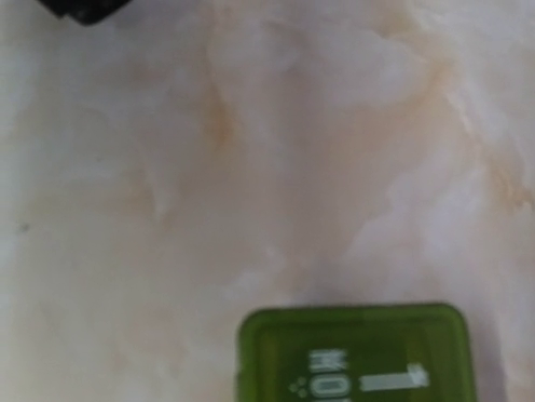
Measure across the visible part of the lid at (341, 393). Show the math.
Actual size ~ 4.0 cm
Opposite edges: (238, 399), (474, 387)
Size in pixels = sqrt((474 - 238)**2 + (399 - 387)**2) = 236 px
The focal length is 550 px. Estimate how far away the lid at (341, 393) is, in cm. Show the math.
Distance = focal length * actual size / size in pixels = 550 * 4.0 / 236 = 9.3 cm
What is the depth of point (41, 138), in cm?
11.3
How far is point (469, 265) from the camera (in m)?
0.127
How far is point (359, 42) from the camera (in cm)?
13.9
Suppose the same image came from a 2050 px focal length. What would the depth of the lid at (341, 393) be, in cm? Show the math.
Distance = focal length * actual size / size in pixels = 2050 * 4.0 / 236 = 34.7 cm
